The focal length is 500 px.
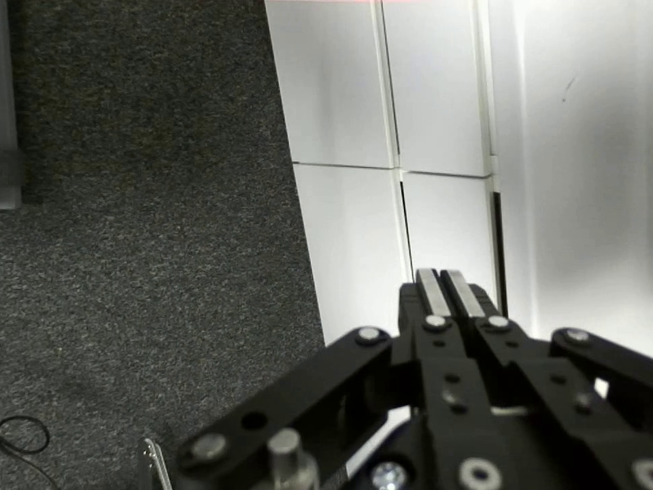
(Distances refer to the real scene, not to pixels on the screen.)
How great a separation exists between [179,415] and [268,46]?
41.43 inches

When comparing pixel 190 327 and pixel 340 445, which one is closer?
pixel 340 445

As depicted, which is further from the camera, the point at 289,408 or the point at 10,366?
the point at 10,366

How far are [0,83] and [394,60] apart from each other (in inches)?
35.01

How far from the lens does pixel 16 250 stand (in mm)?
1222

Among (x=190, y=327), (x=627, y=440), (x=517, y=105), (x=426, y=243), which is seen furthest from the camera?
(x=190, y=327)

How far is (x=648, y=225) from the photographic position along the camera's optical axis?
429 millimetres

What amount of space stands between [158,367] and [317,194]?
712 mm

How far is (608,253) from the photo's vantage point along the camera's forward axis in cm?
42.9

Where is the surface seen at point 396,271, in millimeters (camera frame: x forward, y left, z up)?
(745, -106, -41)

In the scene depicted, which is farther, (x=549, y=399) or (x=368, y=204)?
(x=368, y=204)

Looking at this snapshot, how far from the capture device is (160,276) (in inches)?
53.07

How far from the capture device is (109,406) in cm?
138.1

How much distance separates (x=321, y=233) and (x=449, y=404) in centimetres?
102.5

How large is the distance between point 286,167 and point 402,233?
774 mm

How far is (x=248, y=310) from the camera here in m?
1.456

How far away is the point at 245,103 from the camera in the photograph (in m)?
1.331

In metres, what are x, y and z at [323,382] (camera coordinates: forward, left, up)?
(0.106, 0.001, -0.029)

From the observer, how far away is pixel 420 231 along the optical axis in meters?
0.630

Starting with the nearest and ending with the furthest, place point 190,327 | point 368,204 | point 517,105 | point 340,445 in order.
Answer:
1. point 340,445
2. point 517,105
3. point 368,204
4. point 190,327

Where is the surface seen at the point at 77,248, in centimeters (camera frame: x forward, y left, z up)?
(126.5, 61.0, -0.8)

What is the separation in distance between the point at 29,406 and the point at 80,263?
1.292ft

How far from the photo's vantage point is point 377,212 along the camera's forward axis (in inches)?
30.35
